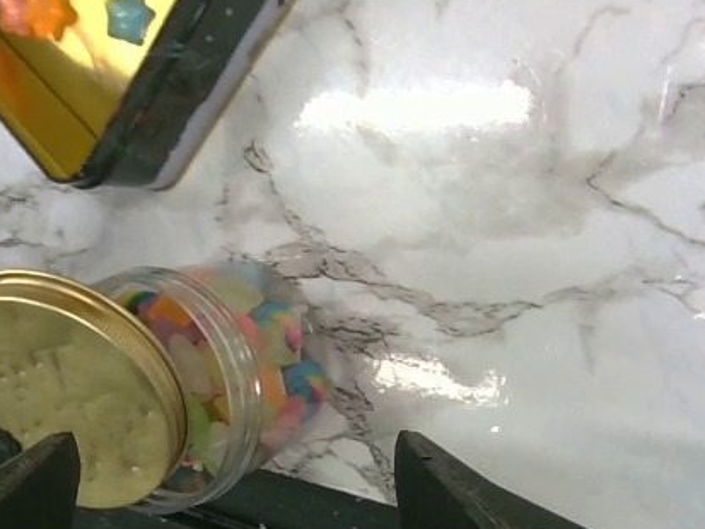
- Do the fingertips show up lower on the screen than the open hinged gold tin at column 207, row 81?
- Yes
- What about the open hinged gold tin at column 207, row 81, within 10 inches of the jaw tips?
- Yes
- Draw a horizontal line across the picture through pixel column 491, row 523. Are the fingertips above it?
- Yes
